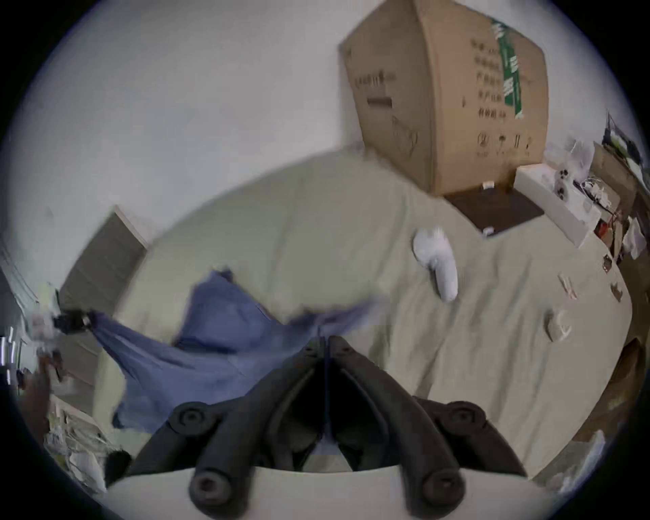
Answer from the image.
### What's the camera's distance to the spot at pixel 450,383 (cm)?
17.3cm

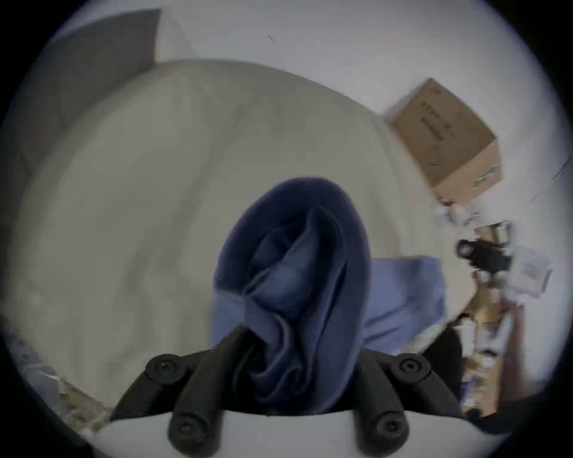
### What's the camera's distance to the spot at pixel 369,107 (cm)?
81.3cm

